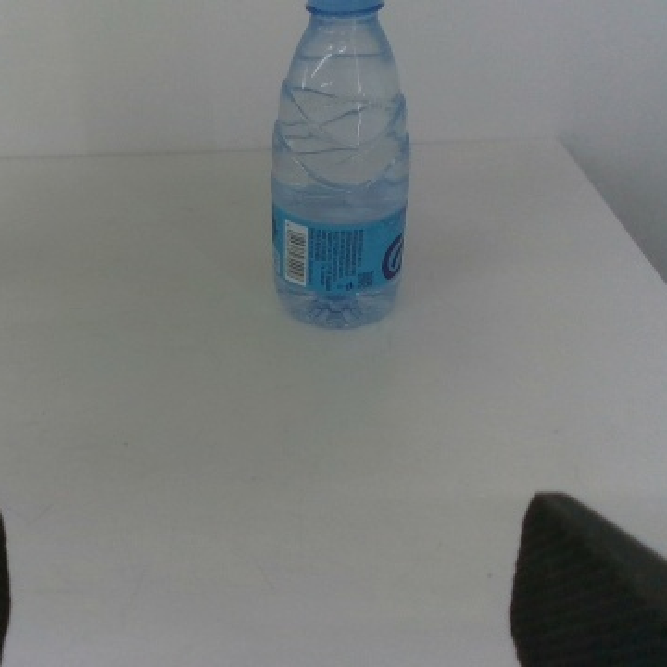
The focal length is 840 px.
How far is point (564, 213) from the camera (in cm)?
51.7
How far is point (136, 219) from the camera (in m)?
0.535
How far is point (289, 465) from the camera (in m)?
0.349
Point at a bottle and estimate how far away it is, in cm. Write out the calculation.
Pixel: (341, 139)
Endpoints: (273, 163), (408, 163)
Size in pixels = 408 - 273 = 135 px
Real size ≈ 6.1 cm
Distance from the camera = focal length × real size / size in pixels = 840 × 6.1 / 135 = 38.0 cm
